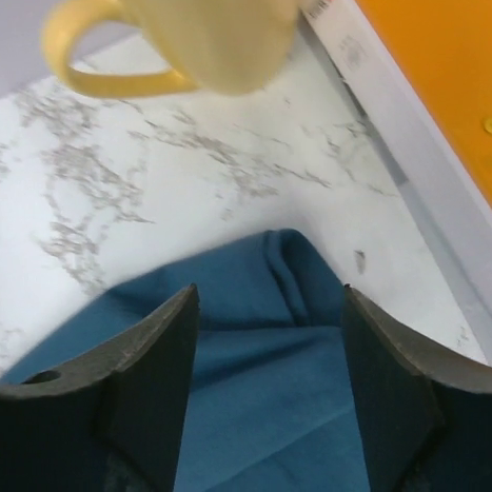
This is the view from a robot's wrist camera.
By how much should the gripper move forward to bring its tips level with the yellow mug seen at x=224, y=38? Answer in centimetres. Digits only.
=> 8.8
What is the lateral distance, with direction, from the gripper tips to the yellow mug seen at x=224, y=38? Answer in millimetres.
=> left: 18
